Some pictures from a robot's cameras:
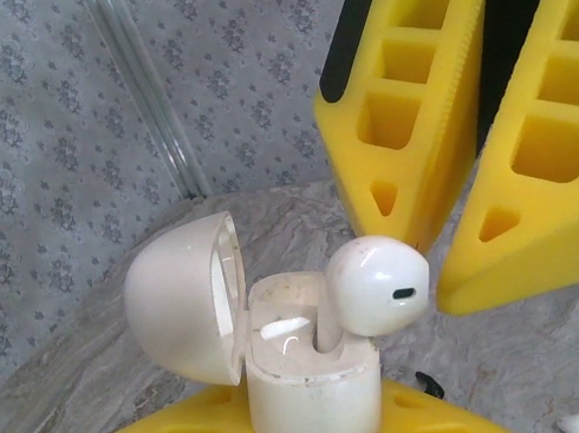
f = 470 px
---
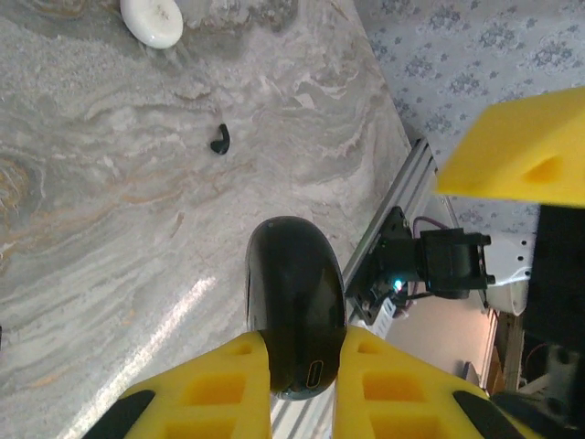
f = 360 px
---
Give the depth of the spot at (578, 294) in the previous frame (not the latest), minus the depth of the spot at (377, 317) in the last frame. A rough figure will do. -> -149 mm
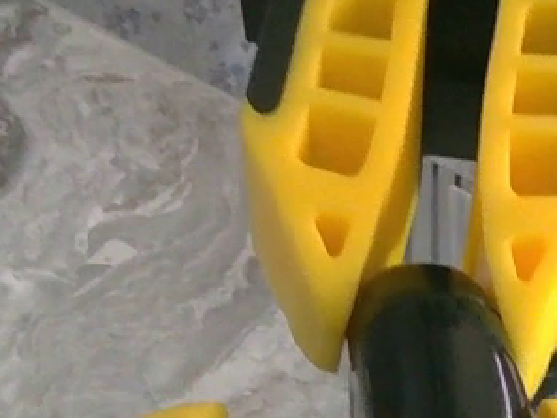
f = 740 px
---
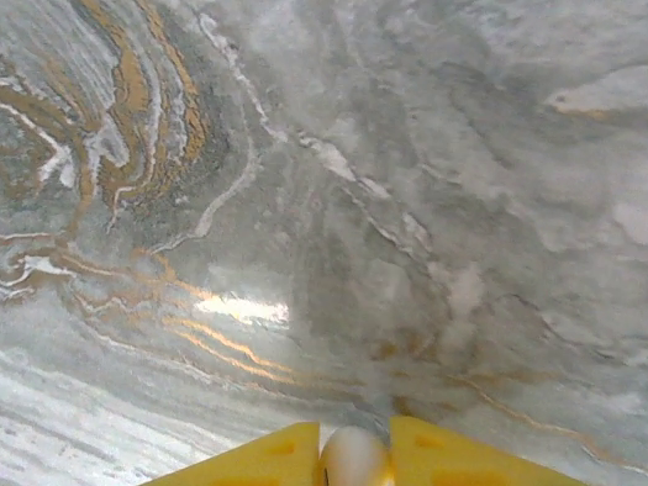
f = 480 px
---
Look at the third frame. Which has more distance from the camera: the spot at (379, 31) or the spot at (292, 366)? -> The spot at (292, 366)
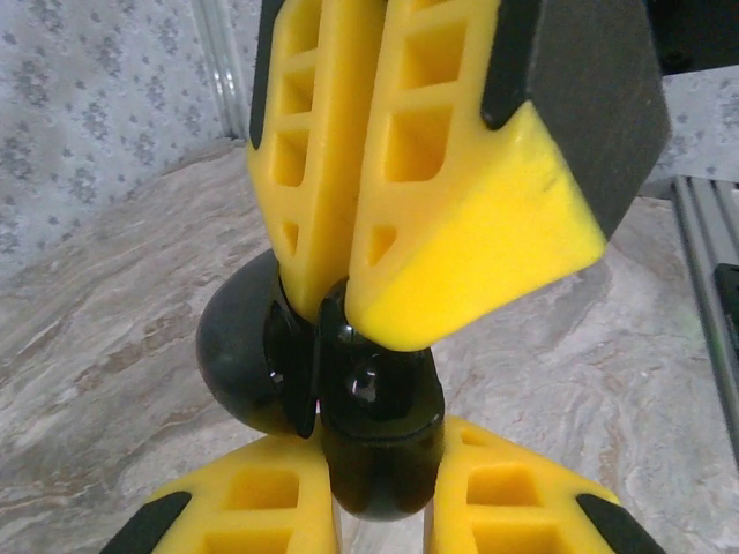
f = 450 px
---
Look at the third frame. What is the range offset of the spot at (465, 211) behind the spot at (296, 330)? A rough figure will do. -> 638 mm
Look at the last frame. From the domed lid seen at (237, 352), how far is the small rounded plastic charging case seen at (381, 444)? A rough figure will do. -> 25 mm
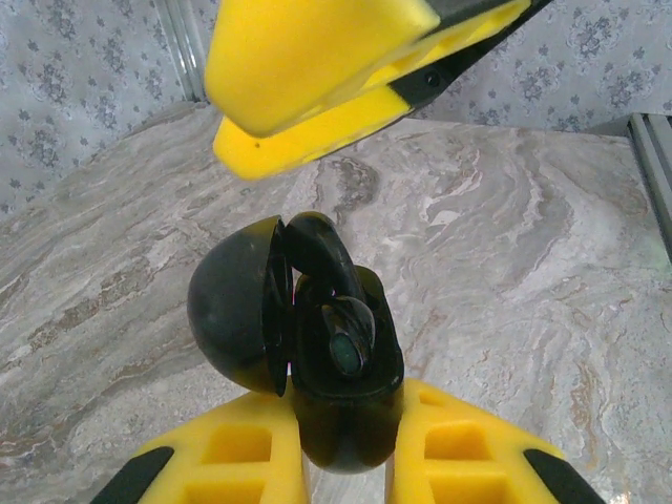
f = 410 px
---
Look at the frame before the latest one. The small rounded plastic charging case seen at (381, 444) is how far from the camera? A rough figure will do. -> 66 mm
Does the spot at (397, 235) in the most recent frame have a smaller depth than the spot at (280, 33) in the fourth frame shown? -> No
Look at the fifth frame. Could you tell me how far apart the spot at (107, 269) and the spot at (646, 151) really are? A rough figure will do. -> 557 mm
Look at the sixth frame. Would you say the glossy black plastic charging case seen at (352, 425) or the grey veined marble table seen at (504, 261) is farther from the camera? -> The grey veined marble table
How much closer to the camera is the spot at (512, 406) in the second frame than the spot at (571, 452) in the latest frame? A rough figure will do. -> 117 mm
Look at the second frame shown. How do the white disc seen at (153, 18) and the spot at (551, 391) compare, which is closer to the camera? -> The spot at (551, 391)
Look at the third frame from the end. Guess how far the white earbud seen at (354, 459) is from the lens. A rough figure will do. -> 85 mm
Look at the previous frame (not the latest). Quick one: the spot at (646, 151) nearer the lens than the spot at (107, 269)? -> Yes
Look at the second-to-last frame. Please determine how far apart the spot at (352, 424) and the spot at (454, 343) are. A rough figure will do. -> 353 mm
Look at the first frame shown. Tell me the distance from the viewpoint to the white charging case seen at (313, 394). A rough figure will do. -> 60 mm
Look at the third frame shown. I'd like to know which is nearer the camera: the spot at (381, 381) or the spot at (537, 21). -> The spot at (381, 381)
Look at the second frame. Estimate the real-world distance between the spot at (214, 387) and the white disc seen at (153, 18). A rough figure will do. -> 302 mm
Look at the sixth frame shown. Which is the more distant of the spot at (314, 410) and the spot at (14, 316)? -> The spot at (14, 316)
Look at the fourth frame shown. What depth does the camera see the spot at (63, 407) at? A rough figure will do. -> 117 mm
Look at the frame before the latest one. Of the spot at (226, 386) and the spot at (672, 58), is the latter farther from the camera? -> Yes
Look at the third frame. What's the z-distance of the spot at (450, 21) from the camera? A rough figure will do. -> 150 mm
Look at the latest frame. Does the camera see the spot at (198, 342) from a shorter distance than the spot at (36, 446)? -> Yes
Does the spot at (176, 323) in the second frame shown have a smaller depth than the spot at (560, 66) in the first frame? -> No
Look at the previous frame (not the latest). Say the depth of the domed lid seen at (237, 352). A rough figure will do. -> 67 mm
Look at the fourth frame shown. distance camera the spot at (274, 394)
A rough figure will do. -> 100 mm
